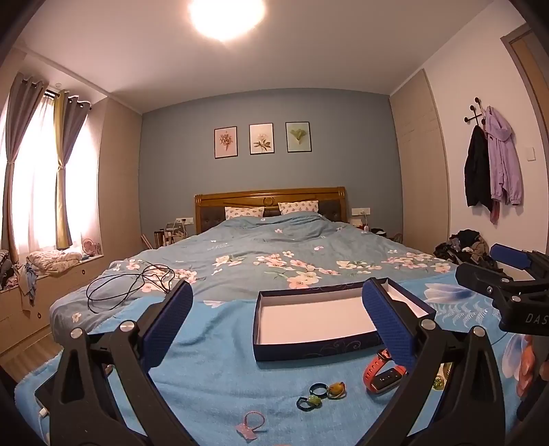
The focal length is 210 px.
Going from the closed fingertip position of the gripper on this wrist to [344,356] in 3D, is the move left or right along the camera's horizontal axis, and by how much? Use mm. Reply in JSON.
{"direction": "right", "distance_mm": 95}

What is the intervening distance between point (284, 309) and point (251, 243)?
88.0 centimetres

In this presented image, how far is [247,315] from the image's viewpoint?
14.92 inches

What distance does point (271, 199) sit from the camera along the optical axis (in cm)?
242.3

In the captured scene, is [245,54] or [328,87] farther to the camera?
[328,87]

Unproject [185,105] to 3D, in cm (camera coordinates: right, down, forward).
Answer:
(-126.7, -160.8, 242.2)

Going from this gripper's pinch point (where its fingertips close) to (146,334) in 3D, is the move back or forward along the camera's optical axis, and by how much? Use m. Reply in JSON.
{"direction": "back", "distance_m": 0.071}

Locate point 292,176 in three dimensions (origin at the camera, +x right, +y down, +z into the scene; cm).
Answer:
(18.1, -52.9, 248.6)

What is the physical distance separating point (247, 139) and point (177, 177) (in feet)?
3.370

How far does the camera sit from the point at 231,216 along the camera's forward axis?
229.4cm

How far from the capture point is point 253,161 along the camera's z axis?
2478 mm

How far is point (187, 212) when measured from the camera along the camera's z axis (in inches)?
99.95

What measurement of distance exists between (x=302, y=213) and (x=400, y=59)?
211.7 centimetres

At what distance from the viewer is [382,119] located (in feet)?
7.866

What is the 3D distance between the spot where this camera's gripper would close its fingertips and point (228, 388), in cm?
18.6

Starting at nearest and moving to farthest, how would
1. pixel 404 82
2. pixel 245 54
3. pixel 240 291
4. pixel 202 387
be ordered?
pixel 202 387
pixel 240 291
pixel 245 54
pixel 404 82

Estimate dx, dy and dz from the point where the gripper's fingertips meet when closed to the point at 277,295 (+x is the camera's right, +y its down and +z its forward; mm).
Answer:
(1, 121, 298)

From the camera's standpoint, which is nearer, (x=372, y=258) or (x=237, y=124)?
(x=372, y=258)

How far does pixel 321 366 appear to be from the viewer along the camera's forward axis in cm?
22.8

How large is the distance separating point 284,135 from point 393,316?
2615 millimetres

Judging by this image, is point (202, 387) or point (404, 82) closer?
point (202, 387)

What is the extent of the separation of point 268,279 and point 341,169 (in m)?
2.131

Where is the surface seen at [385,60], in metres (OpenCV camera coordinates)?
(1.182, -1.755, 1.567)

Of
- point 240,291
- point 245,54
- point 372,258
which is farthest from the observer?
point 245,54

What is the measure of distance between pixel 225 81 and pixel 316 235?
208.8 centimetres

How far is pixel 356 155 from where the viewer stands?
2.450 m

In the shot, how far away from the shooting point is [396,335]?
6.6 cm
